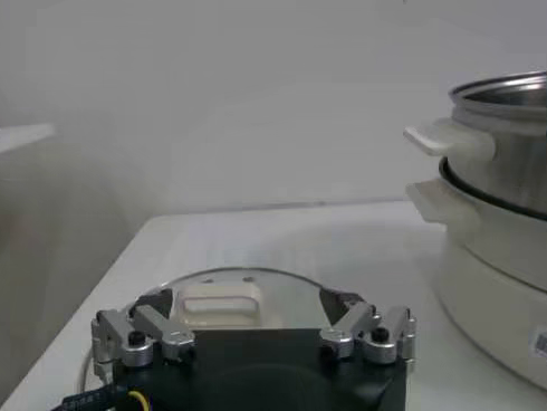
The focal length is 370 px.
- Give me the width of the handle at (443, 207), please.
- Approximately 1.3 inches
